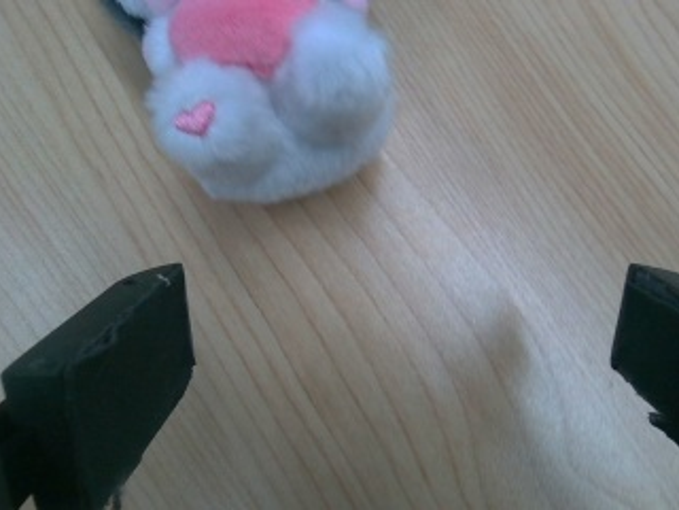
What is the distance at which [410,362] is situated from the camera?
5.01 inches

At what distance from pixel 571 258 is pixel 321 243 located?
2.86 inches

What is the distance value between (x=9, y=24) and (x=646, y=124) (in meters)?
0.206

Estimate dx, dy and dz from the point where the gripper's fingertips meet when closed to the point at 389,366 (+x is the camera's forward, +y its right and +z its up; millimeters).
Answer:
(15, 0, -24)

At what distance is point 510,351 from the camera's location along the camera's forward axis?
0.414 ft

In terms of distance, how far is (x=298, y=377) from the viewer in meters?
0.128

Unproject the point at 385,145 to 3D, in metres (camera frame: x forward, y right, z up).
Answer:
(0.140, 0.014, 0.033)

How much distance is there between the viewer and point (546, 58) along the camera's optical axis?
0.469ft

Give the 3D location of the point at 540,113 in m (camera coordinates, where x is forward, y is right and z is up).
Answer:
(0.139, 0.062, 0.044)

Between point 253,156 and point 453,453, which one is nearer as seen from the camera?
point 253,156

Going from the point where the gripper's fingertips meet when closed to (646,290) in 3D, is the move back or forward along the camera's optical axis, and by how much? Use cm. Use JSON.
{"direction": "back", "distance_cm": 3.4}

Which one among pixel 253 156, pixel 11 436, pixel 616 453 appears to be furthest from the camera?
pixel 616 453

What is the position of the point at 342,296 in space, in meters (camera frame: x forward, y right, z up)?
(0.132, 0.001, -0.012)

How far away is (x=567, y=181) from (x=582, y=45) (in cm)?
4.7

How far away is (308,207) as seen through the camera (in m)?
0.137

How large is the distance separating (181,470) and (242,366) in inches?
1.23

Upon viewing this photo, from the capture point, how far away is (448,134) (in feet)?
0.457

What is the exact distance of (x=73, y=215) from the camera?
0.140 meters

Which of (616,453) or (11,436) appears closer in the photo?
(11,436)

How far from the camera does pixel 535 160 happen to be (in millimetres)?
137

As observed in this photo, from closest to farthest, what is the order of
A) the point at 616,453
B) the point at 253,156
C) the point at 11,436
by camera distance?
the point at 11,436 → the point at 253,156 → the point at 616,453

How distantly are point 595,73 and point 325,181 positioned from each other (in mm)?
98

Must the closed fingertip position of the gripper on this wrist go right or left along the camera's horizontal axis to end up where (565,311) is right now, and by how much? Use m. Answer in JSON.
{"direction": "right", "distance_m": 0.050}

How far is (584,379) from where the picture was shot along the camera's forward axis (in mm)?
124

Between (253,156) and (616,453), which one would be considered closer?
(253,156)

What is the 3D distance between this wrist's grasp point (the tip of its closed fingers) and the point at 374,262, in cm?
2.2
